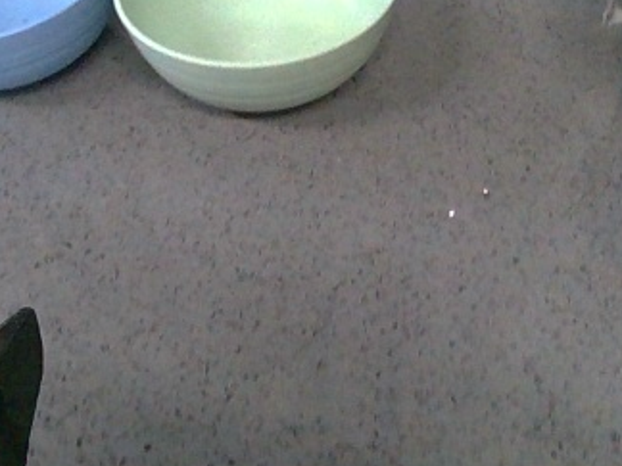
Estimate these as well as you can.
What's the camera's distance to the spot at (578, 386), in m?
0.279 m
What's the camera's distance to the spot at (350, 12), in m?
0.387 m
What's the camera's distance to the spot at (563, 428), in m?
0.270 m
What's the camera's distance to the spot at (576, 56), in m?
0.383 m
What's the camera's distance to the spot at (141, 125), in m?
0.361 m
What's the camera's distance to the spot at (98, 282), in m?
0.309 m
